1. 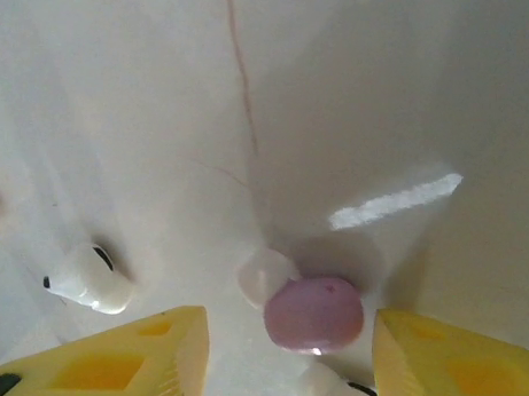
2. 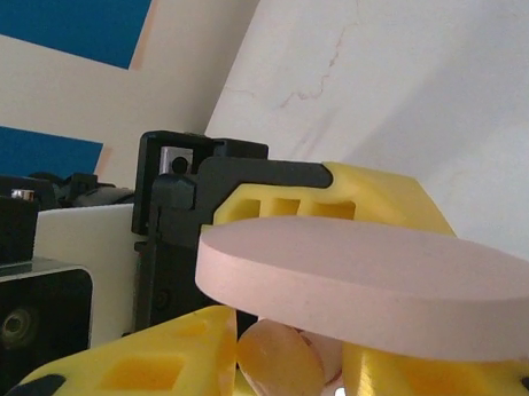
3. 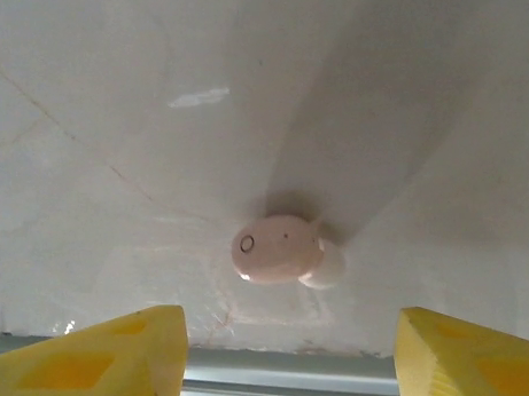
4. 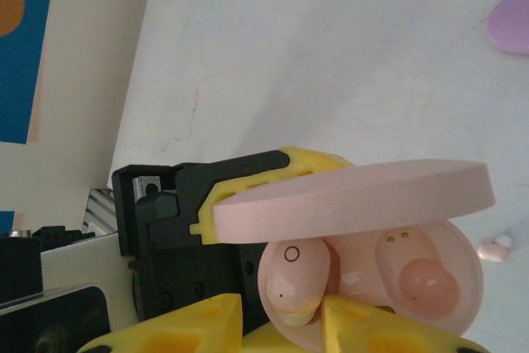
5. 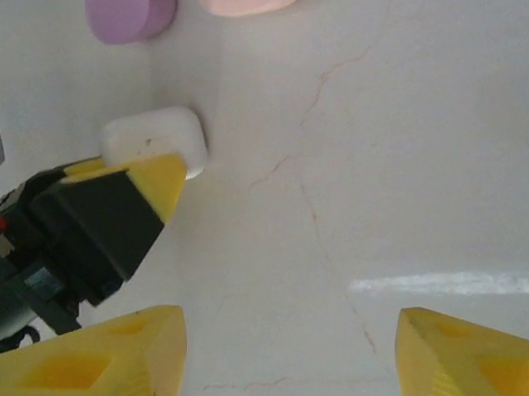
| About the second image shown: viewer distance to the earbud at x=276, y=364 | 92 millimetres. |
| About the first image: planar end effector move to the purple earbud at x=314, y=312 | 4 millimetres to the right and 7 millimetres up. |
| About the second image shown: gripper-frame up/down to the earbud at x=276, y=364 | 5 millimetres down. |
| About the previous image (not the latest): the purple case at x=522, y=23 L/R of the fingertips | Right. |
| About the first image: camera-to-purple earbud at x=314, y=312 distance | 88 millimetres. |
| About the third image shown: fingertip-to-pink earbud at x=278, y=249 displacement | 3 millimetres to the left, 10 millimetres up and 14 millimetres forward. |
